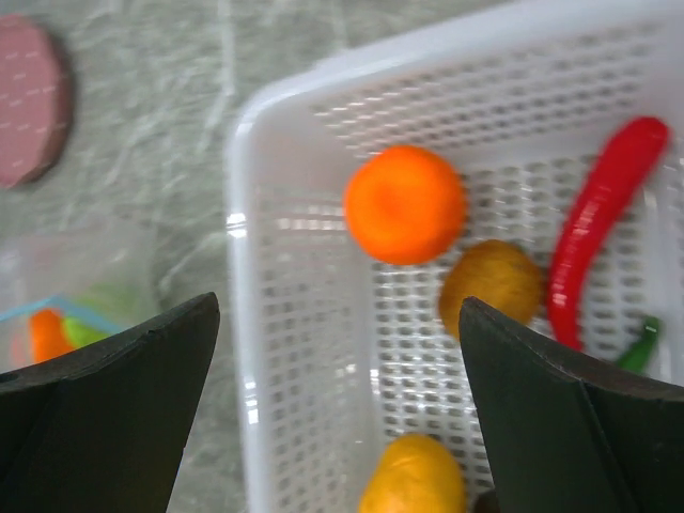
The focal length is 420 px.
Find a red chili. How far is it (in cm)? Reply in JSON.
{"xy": [633, 152], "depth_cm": 21.9}
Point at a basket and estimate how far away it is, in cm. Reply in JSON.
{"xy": [516, 90], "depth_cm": 21.6}
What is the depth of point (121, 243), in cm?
43.1
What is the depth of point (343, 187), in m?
0.306
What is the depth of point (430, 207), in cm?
23.9
